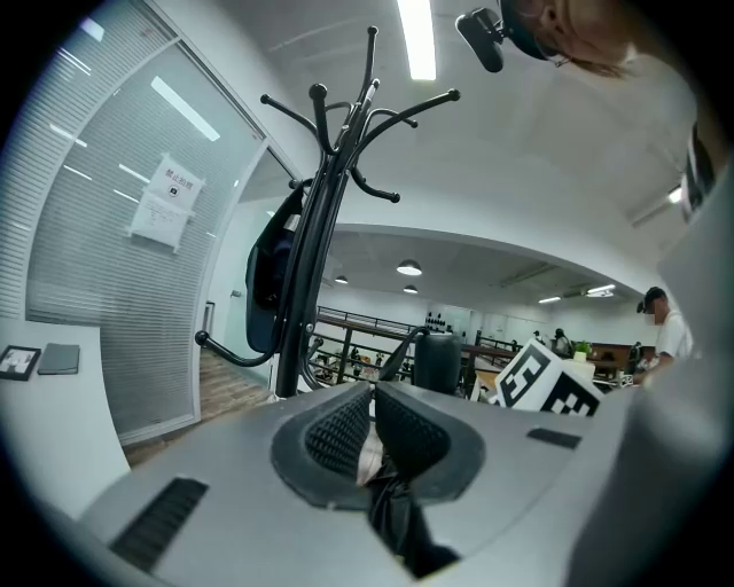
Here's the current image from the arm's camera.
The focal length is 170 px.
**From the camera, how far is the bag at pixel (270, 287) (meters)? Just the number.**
0.277

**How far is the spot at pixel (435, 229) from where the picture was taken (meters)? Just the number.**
1.722

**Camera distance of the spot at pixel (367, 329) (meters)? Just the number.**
2.023

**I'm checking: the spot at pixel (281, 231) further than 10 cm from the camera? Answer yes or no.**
yes

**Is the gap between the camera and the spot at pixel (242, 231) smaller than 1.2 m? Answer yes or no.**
no

